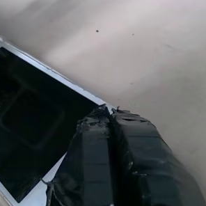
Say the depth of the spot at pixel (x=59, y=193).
about 0.061 m
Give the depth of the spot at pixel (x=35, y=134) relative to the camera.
about 0.122 m
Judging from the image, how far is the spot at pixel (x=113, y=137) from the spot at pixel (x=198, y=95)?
about 0.064 m
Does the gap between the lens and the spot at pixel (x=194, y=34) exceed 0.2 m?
no
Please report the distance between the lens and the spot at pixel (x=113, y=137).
about 0.079 m
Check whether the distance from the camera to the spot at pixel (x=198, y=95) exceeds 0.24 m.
no
